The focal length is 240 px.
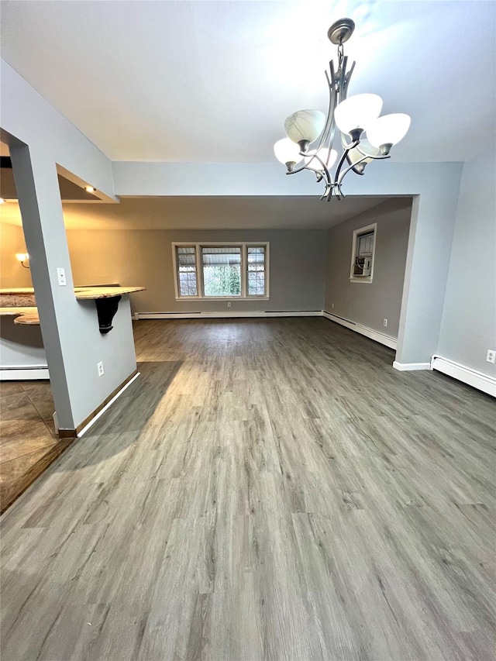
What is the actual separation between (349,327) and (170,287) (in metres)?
4.64

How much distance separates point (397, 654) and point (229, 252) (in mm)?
6710

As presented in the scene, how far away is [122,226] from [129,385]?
4.63 m

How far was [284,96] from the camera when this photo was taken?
5.36 feet

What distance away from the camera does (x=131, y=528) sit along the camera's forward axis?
3.90 ft

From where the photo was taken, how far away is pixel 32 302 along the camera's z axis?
2.63m

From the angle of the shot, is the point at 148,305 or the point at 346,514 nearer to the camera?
the point at 346,514

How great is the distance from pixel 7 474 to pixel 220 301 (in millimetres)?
5569

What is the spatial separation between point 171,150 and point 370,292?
3841 millimetres

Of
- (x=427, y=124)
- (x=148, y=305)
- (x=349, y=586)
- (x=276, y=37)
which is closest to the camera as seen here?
(x=349, y=586)

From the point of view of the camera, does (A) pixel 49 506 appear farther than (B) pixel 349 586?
Yes

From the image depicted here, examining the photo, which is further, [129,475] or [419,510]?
[129,475]

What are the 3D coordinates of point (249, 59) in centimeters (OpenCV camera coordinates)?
(1, -149, 134)

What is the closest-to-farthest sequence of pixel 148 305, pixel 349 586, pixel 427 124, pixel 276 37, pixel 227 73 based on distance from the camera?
pixel 349 586
pixel 276 37
pixel 227 73
pixel 427 124
pixel 148 305

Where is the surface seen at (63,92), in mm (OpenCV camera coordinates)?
(-1187, -1527, 1566)

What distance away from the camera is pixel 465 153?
2.42 m

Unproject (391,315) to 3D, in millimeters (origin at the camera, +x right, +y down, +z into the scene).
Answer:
(2290, -235, 3887)

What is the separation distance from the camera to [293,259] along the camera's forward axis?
21.7ft

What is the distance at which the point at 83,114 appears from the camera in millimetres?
1782

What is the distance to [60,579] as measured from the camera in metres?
0.99

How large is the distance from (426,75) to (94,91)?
81.3 inches

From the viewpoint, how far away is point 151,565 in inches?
40.8

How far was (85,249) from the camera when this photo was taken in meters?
6.21
